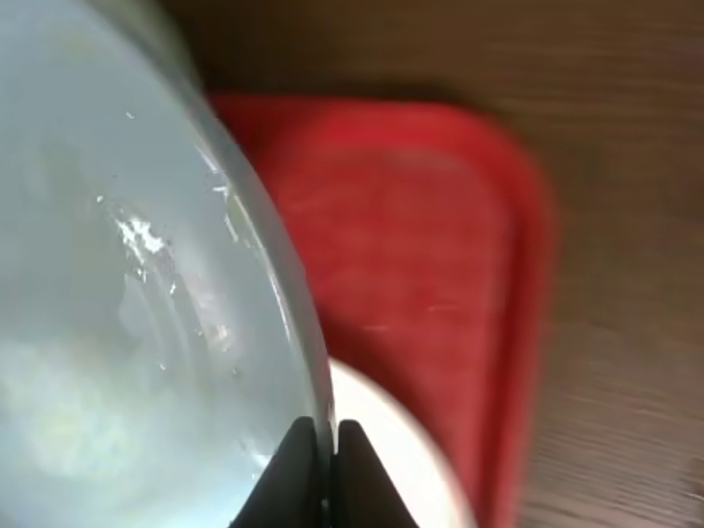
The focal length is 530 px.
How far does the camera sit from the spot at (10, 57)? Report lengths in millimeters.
105mm
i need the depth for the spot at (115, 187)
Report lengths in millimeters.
108mm
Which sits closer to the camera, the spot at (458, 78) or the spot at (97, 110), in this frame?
the spot at (97, 110)
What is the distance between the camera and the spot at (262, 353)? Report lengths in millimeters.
109mm
